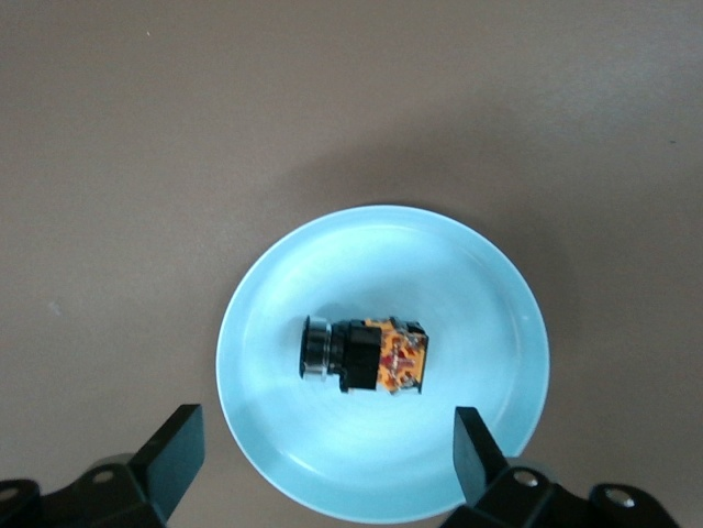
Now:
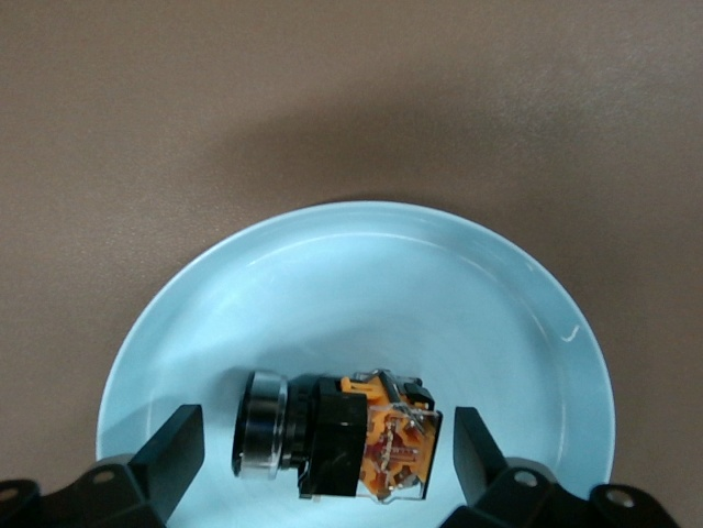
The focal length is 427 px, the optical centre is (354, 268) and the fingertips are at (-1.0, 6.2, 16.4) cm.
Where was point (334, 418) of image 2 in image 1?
[360, 340]
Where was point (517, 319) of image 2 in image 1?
[481, 281]
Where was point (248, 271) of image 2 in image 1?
[304, 254]
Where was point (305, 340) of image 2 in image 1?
[342, 296]
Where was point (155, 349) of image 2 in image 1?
[248, 305]
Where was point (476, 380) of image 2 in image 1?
[455, 321]
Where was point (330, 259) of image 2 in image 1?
[356, 243]
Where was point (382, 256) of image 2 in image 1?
[390, 241]
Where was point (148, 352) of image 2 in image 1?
[245, 307]
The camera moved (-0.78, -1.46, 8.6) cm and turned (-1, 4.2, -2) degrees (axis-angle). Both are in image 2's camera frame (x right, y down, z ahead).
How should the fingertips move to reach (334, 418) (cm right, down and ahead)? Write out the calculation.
In image 1: (360, 340)
Lens distortion: small
Corrected for the turn = (360, 340) rotated by (1, -4.2, 2) degrees = (326, 332)
Disparity in y = 332 − 418 = -86 px
Pixels from centre = 332 − 268 = 64 px
Depth = (focal length × move down − pixels from centre × move ahead) ÷ disparity = (427 × (-1.46) − 64 × 8.6) ÷ (-86) = (-623.42 − 550.4) ÷ (-86) = -1173.82 ÷ (-86) = 13.6 cm
Right of the camera = (x − centre x) × depth ÷ focal length = (334 − 354) × 13.6 ÷ 427 = -0.6 cm
Down from the camera = (y − centre y) × depth ÷ focal length = (418 − 268) × 13.6 ÷ 427 = 4.8 cm
From the fingertips = (right, down, depth) − fingertips = (-0.6, 4.8, 13.6) − (-1.0, 6.2, 16.4) = (0.4, -1.4, -2.8) cm
Between the fingers? maybe
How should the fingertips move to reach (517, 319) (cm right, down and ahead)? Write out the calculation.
In image 1: (481, 281)
Lens distortion: small
Corrected for the turn = (481, 281) rotated by (1, -4.2, 2) degrees = (447, 277)
Disparity in x = 447 − 517 = -70 px
Pixels from centre = 447 − 354 = 93 px
Depth = (focal length × move right − pixels from centre × move ahead) ÷ disparity = (427 × (-0.78) − 93 × 8.6) ÷ (-70) = (-333.06 − 799.8) ÷ (-70) = -1132.86 ÷ (-70) = 16.2 cm
Right of the camera = (x − centre x) × depth ÷ focal length = (517 − 354) × 16.2 ÷ 427 = 6.2 cm
Down from the camera = (y − centre y) × depth ÷ focal length = (319 − 268) × 16.2 ÷ 427 = 1.9 cm
From the fingertips = (right, down, depth) − fingertips = (6.2, 1.9, 16.2) − (-1.0, 6.2, 16.4) = (7.2, -4.3, -0.2) cm
Between the fingers? no
